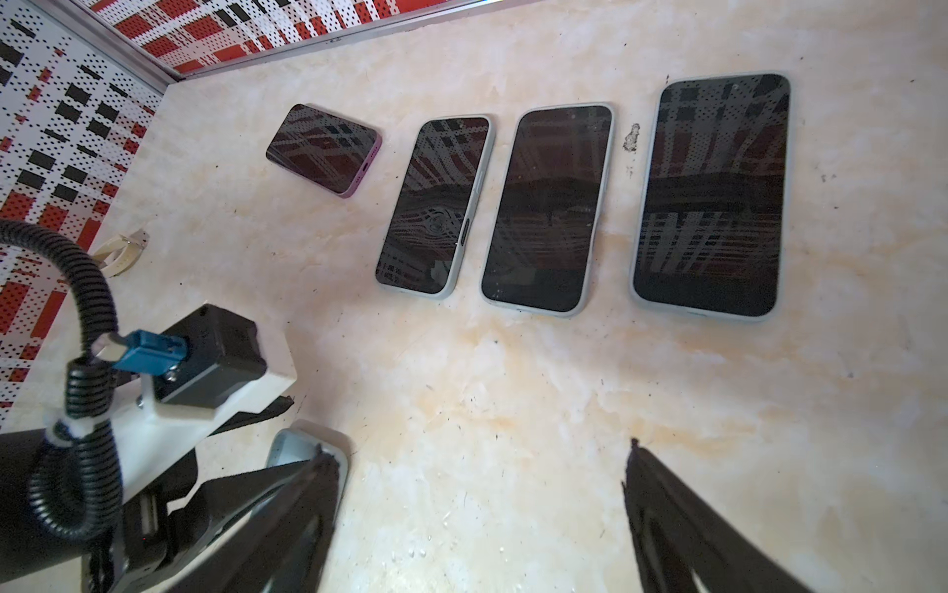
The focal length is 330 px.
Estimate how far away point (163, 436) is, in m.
0.16
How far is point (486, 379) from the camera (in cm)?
22.5
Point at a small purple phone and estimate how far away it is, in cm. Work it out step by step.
Location: (324, 149)
Opposite edges: (307, 179), (340, 116)
Apparent size = √((340 − 307)² + (179 − 116)²) = 71 px
True size ≈ 7.2 cm
Depth = focal length × true size ÷ apparent size = 330 × 7.2 ÷ 71 = 33.5 cm
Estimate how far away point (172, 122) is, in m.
0.51
